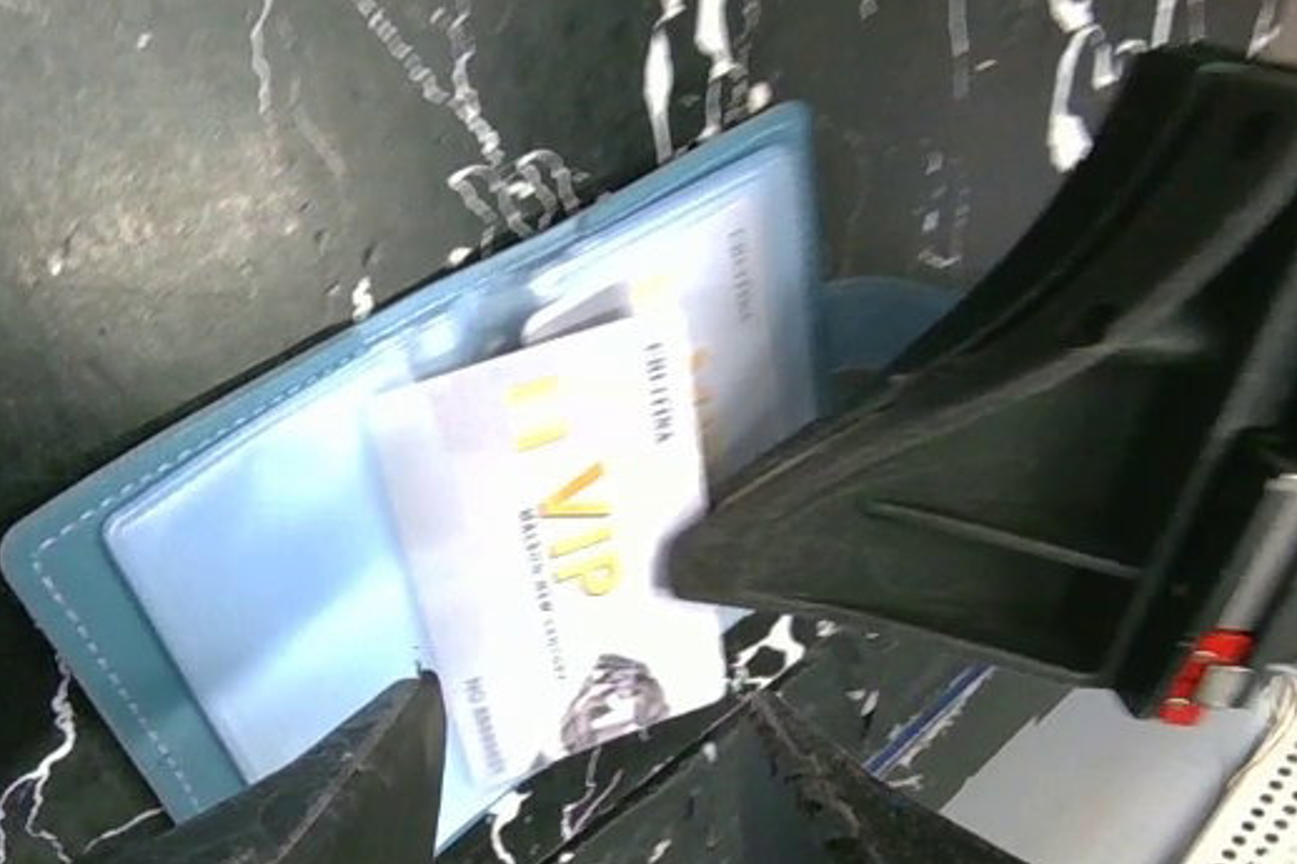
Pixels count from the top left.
(1) In relation to the soft blue bifold card holder at column 209, row 579, is the pale credit card at column 542, row 462 right or left in the image?
Solution: Right.
(2) With the gripper fingers opening to 4 cm, is the pale credit card at column 542, row 462 too wide to fit between them?
Solution: Yep.
